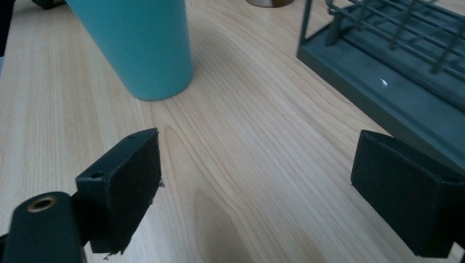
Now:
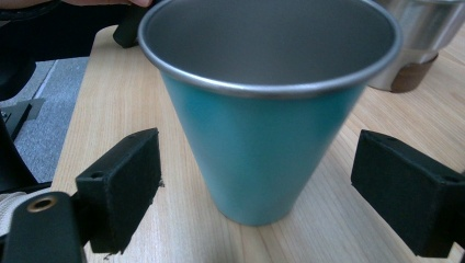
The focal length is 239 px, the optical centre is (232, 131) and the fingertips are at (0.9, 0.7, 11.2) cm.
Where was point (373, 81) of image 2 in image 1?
[259, 1]
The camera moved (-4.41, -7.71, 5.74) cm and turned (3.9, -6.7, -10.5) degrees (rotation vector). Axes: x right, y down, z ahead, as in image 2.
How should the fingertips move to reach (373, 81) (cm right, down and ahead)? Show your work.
Match in image 1: (259, 1)
Lens distortion: small
Without the rotation = (259, 1) rotated by (-3.9, 6.7, 10.5) degrees = (308, 28)
Shift in x = 308 - 373 = -65 px
Pixels from centre = 308 - 232 = 76 px
Depth = (focal length * move right - pixels from centre * move ahead) / shift = (239 * (-4.41) - 76 * 5.74) / (-65) = (-1053.99 - 436.24) / (-65) = -1490.23 / (-65) = 22.9 cm
Right of the camera ≈ 13.7 cm
Down from the camera ≈ -4.8 cm
Offset = (right, down, depth) - fingertips = (13.7, -4.8, 22.9) - (0.9, 0.7, 11.2) = (12.8, -5.5, 11.7) cm
Would the fingertips close on that exact spot? no
